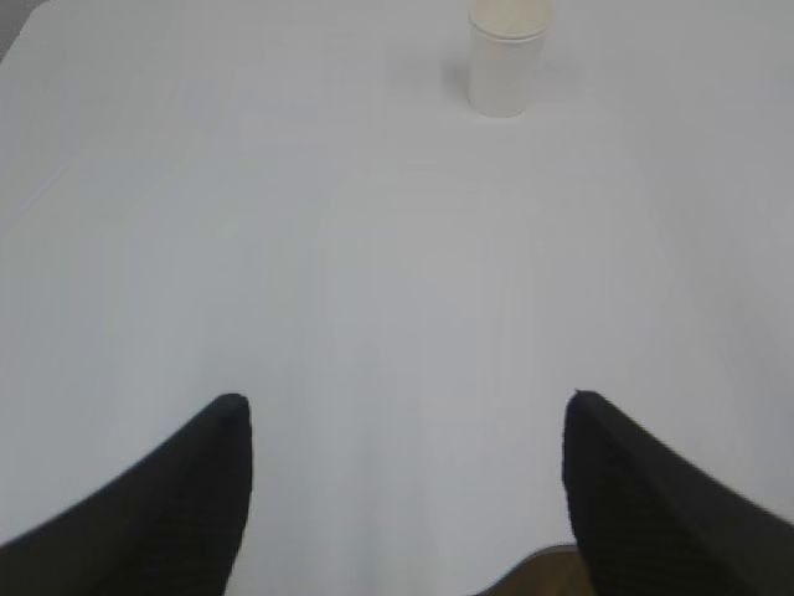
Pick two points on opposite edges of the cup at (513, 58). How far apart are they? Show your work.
Physical span ~ 5.7 cm
Edges: (469, 57), (539, 59)
Span in pixels = sqrt((539 - 469)**2 + (59 - 57)**2) = 70 px
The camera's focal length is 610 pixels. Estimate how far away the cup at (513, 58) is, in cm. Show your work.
Depth = focal length * physical span / span in pixels = 610 * 5.7 / 70 = 49.7 cm
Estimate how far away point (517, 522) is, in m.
0.333
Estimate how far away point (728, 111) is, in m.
0.557
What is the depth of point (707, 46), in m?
0.621
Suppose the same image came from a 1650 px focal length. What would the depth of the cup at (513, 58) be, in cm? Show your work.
Depth = focal length * physical span / span in pixels = 1650 * 5.7 / 70 = 134.4 cm
